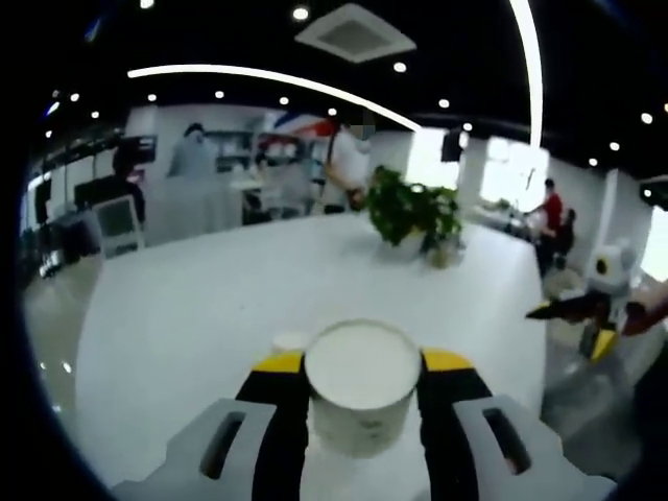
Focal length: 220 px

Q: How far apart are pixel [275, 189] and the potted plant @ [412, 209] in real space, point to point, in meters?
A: 2.21
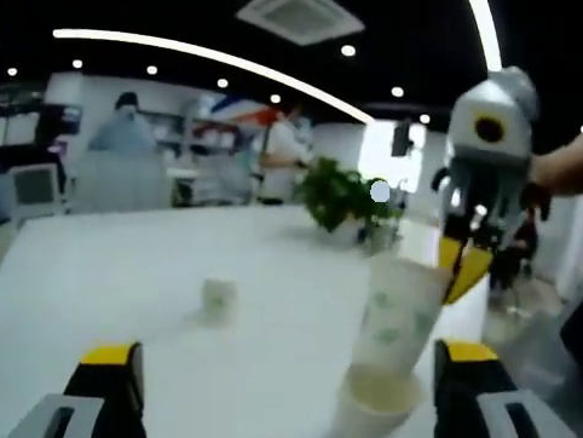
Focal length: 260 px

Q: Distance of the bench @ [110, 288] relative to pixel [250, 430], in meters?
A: 0.37
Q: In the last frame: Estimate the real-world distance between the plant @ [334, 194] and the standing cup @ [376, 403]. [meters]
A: 0.71
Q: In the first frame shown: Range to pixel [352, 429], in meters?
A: 0.08
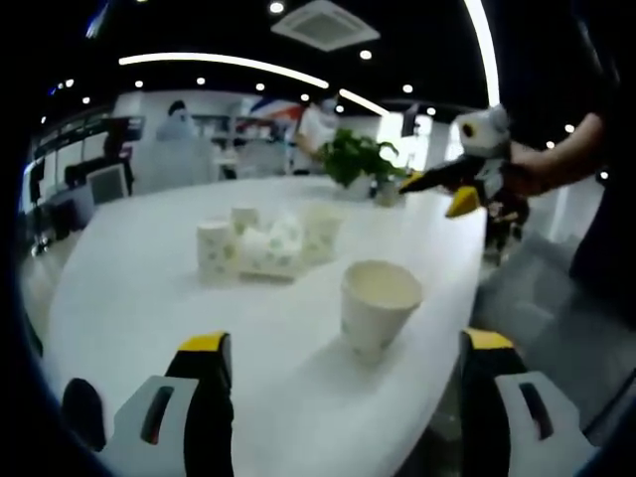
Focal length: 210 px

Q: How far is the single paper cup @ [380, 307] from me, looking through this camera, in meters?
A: 0.15
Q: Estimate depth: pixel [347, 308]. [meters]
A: 0.17
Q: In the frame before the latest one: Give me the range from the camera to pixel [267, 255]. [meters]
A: 0.72
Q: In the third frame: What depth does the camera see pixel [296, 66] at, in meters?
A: 3.09
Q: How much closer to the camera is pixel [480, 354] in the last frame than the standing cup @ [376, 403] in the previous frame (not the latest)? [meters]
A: 0.08
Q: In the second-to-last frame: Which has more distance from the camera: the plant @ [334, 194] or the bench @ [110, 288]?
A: plant
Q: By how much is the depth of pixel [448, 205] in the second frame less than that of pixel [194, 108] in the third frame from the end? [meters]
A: 2.62
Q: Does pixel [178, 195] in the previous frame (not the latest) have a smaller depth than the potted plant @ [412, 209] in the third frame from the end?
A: no
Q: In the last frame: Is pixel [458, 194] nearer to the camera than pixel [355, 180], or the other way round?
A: pixel [458, 194]
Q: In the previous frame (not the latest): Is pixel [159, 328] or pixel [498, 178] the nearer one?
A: pixel [498, 178]
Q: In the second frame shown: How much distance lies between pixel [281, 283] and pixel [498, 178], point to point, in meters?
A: 0.48
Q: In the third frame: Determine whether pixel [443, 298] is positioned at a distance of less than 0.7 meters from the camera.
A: yes
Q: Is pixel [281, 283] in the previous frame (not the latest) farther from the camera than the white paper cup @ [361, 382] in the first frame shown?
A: yes
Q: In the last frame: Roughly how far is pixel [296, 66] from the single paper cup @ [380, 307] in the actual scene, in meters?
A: 4.75
